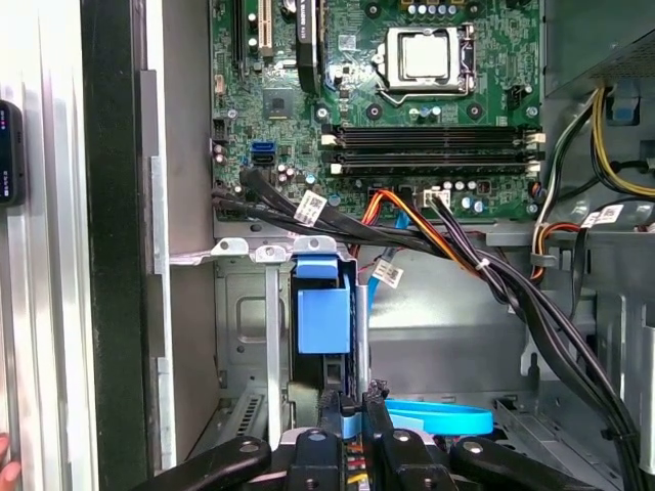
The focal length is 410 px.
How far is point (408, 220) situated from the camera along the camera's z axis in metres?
0.269

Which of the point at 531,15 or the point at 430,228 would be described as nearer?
the point at 430,228

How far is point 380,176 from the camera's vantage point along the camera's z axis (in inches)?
11.61

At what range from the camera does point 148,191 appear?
149 mm

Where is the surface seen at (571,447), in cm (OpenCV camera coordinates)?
(15.7, 12.7, 25.7)

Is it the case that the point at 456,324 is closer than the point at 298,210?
No

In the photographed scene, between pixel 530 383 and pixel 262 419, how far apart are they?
21.5 cm

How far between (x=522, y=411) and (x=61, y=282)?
0.378 metres

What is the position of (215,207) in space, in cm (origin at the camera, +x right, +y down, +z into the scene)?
(-7.6, -2.9, 27.4)

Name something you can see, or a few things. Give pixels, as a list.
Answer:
- light blue data cable (440,417)

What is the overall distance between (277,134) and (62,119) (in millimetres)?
173

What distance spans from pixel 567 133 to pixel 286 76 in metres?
0.212

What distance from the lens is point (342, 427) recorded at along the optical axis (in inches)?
5.66

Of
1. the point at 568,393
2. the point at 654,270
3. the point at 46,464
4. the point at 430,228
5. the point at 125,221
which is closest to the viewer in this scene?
the point at 125,221

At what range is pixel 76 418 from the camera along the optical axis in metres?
0.325

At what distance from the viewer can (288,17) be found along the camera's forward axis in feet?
0.962

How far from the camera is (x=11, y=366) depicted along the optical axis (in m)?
0.322

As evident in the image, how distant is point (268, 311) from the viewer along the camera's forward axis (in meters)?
0.167
